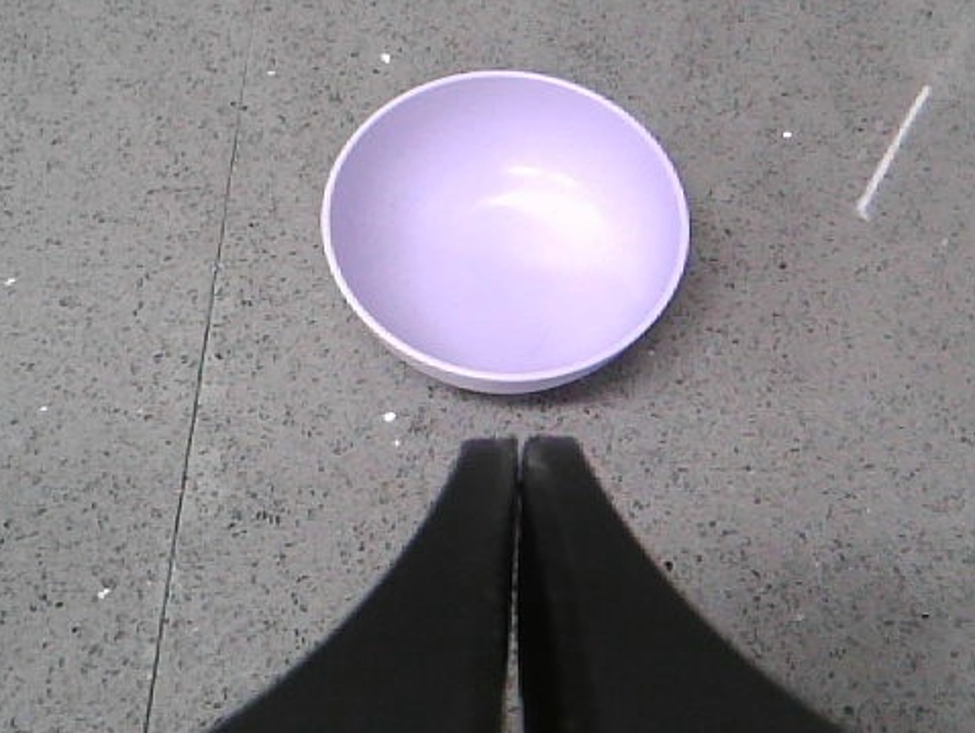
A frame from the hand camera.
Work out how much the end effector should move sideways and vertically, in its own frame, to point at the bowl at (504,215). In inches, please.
0.2 in to the left, 2.4 in down
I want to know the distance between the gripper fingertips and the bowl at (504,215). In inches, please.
11.8 in
